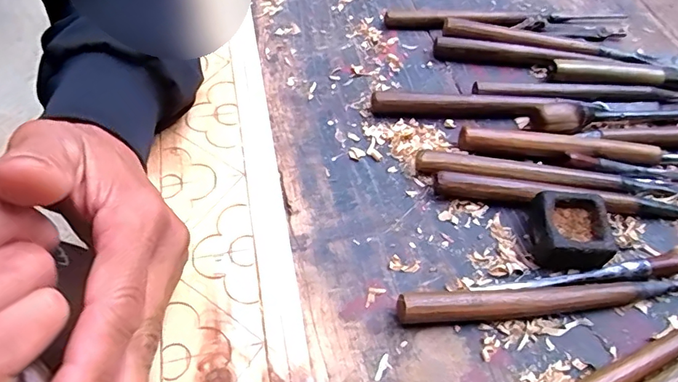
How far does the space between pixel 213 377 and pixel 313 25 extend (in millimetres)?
340

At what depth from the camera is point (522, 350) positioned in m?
0.30

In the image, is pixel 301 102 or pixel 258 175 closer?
pixel 258 175

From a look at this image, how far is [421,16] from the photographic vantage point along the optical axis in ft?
1.57

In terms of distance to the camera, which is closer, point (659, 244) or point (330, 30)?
point (659, 244)

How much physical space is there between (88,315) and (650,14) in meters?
0.59

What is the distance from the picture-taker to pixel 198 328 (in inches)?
10.59

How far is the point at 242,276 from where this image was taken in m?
0.29

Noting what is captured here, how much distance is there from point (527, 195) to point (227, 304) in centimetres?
22.5

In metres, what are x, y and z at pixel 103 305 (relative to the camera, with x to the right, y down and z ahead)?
(-0.088, 0.043, 0.185)

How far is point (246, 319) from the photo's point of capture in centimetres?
27.3

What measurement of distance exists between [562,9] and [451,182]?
0.28 meters

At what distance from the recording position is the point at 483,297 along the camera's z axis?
0.30 m

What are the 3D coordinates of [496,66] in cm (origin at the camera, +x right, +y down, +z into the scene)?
(14.7, -11.7, 45.5)

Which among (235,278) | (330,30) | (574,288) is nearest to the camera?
(235,278)

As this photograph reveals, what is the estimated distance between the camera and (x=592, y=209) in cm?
34.2

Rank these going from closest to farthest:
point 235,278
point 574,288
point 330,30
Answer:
point 235,278
point 574,288
point 330,30

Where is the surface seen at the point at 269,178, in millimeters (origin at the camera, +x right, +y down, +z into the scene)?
(-47, -9, 331)

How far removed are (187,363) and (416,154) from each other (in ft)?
0.72

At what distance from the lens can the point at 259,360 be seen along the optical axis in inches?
10.32

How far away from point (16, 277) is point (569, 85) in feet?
1.40

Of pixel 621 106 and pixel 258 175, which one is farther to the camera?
pixel 621 106

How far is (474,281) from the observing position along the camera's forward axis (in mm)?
327
